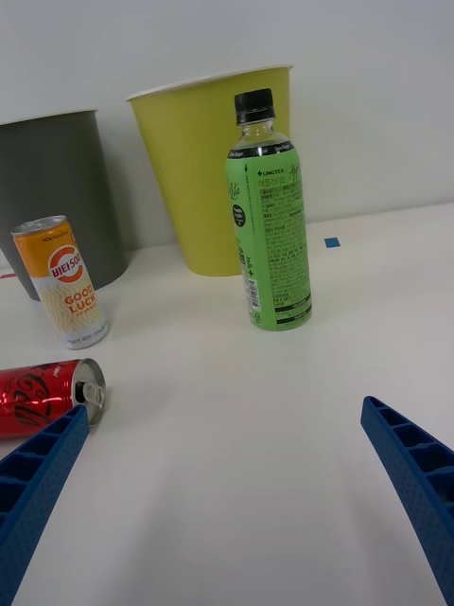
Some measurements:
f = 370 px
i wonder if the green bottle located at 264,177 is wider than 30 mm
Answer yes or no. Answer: yes
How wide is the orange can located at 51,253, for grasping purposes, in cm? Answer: 5
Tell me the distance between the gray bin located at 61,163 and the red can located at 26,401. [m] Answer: 0.31
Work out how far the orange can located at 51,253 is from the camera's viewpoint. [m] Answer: 0.35
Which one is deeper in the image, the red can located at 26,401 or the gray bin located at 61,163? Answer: gray bin
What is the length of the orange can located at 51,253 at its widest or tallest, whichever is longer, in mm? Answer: 140
